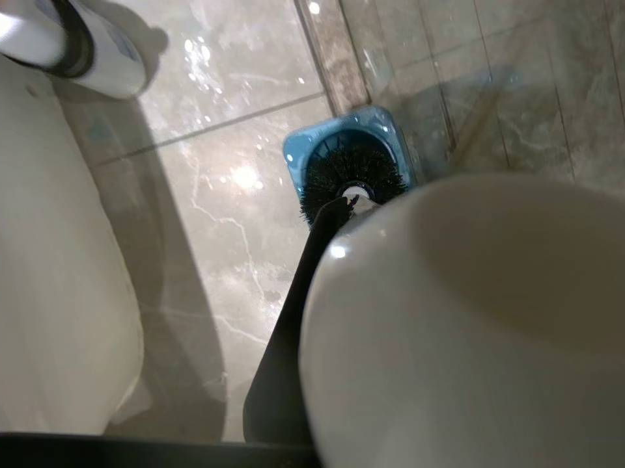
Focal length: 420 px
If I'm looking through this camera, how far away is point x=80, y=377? Its depth is about 43.1 cm.
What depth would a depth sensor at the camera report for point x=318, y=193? Roughly 36.2 cm from the viewpoint.
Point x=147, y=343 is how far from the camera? Its depth is about 56.7 cm.
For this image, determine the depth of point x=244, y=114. Close to 52.2 cm.
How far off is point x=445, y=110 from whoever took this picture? The depth is 52.0 cm.
